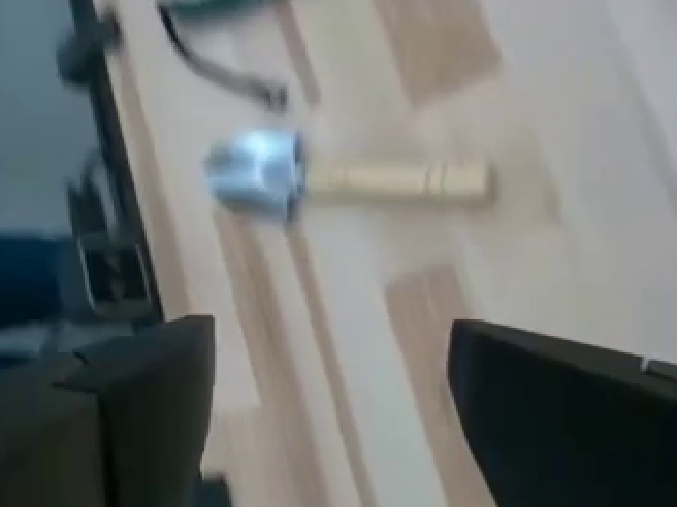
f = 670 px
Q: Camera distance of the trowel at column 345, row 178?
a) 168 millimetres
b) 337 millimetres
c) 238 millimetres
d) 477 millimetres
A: b
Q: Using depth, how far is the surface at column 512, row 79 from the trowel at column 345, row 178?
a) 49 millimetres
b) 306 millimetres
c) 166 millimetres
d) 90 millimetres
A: d
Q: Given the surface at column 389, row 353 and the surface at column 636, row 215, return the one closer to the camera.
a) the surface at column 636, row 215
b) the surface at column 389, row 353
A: a
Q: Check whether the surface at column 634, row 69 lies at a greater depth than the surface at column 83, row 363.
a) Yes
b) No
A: a
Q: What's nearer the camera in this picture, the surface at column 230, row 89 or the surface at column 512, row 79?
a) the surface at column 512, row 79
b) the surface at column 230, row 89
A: a
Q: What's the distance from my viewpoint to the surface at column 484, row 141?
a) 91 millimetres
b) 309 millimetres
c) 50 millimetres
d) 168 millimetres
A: b
